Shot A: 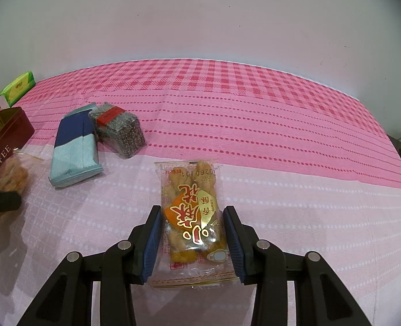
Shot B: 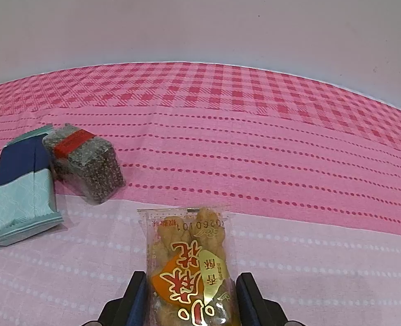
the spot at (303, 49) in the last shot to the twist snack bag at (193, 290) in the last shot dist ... 38.6 centimeters
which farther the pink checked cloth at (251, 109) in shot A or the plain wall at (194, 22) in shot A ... the plain wall
